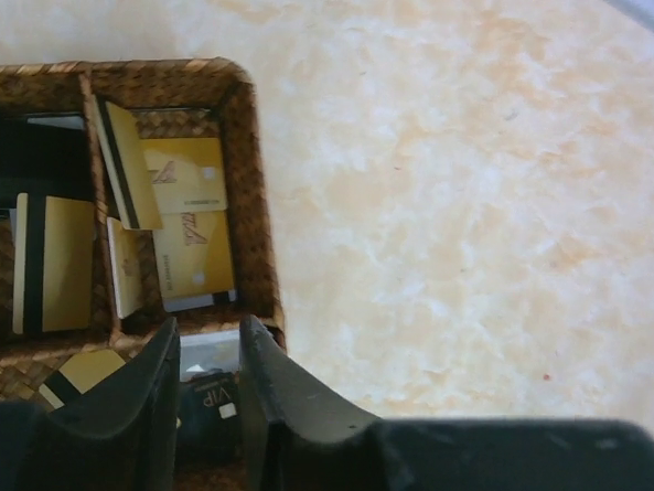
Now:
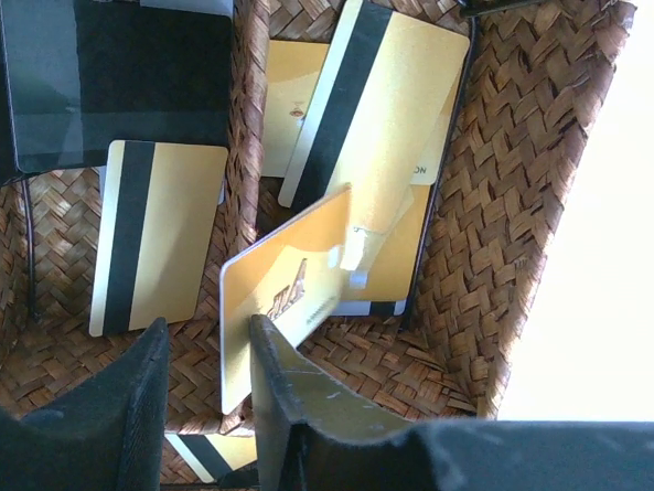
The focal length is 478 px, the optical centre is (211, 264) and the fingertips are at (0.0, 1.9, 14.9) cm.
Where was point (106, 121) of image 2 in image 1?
[14, 182]
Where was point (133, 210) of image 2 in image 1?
[37, 236]
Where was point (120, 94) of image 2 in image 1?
[20, 167]
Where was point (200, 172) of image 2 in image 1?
[77, 215]
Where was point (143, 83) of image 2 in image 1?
[34, 164]
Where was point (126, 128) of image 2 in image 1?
[27, 186]
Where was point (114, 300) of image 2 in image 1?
[29, 310]
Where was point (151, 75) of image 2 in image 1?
[38, 159]
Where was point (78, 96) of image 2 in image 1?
out of view
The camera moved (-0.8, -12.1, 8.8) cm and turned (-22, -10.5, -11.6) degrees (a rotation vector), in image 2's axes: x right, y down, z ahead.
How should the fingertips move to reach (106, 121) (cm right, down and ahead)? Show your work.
Same point in image 1: (14, 182)
Lens distortion: small
Without the rotation = (14, 182) rotated by (22, 10.5, 11.6) degrees = (129, -55)
Shift in y = -55 - 121 = -176 px
Pixels from centre = -55 - 264 = -319 px
Depth = (focal length · move down - pixels from centre · move ahead) / shift = (478 · (-12.1) - (-319) · 8.8) / (-176) = (-5783.8 - (-2807.2)) / (-176) = -2976.6 / (-176) = 16.9 cm
Right of the camera = (x - centre x) · depth / focal length = (106 - 211) · 16.9 / 478 = -3.7 cm
Down from the camera = (y - centre y) · depth / focal length = (121 - 264) · 16.9 / 478 = -5.1 cm
From the fingertips = (right, down, depth) - fingertips = (-3.7, -5.1, 16.9) - (0.0, 1.9, 14.9) = (-3.7, -7.0, 2.0) cm
If I closed now, would that point be between the fingertips? no
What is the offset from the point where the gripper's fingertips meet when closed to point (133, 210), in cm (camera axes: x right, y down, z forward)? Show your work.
Same point in image 1: (37, 236)
Lens distortion: small
Without the rotation = (37, 236) rotated by (22, 10.5, 11.6) degrees = (147, 15)
Shift in y = 15 - 210 = -195 px
Pixels from centre = 15 - 264 = -249 px
Depth = (focal length · move down - pixels from centre · move ahead) / shift = (478 · (-12.1) - (-249) · 8.8) / (-195) = (-5783.8 - (-2191.2)) / (-195) = -3592.6 / (-195) = 18.4 cm
Right of the camera = (x - centre x) · depth / focal length = (133 - 211) · 18.4 / 478 = -3.0 cm
Down from the camera = (y - centre y) · depth / focal length = (210 - 264) · 18.4 / 478 = -2.1 cm
From the fingertips = (right, down, depth) - fingertips = (-3.0, -2.1, 18.4) - (0.0, 1.9, 14.9) = (-3.0, -4.0, 3.5) cm
If I closed now, would that point be between the fingertips? no
